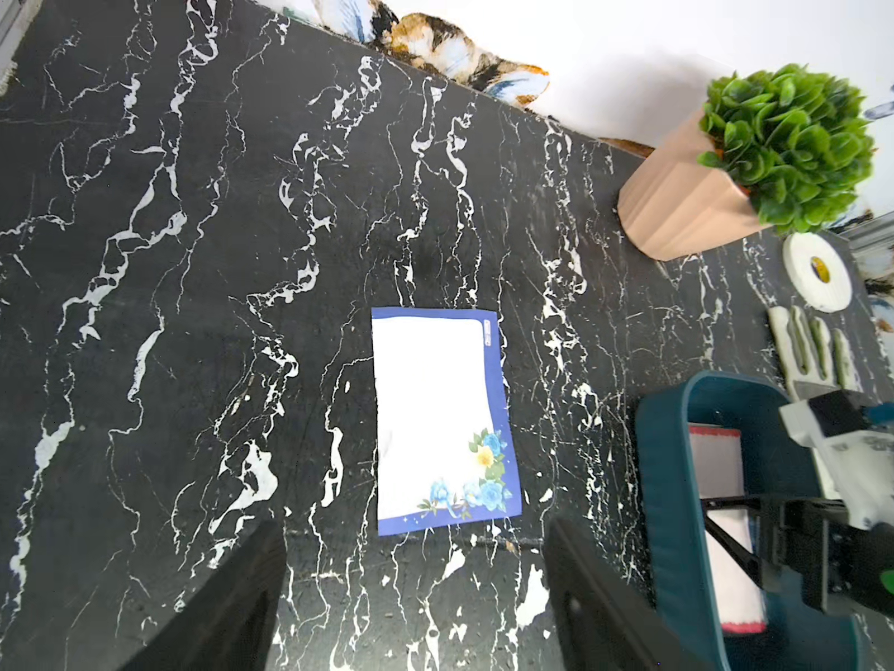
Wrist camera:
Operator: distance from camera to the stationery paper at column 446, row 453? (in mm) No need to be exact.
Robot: 301 mm
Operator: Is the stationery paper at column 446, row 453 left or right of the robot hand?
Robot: right
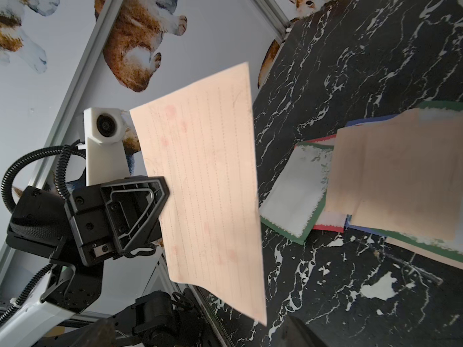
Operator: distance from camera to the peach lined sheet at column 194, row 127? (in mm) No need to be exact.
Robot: 144 mm
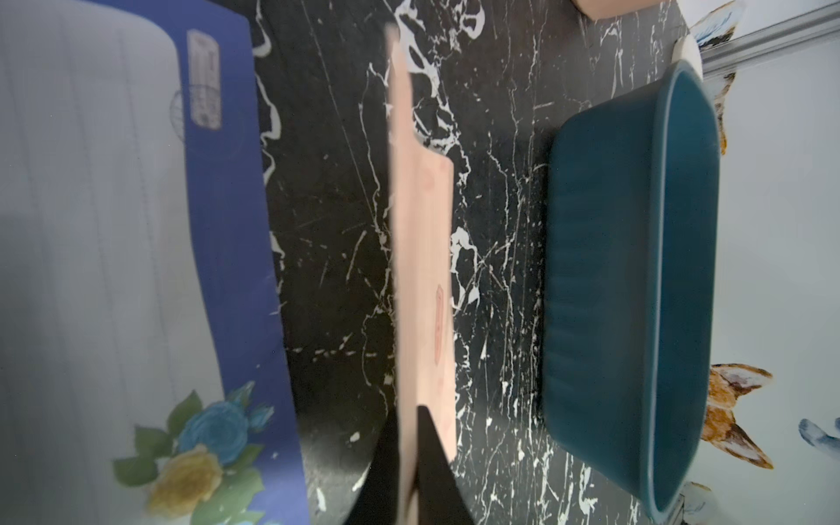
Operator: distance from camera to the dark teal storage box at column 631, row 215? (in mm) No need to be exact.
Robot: 151 mm
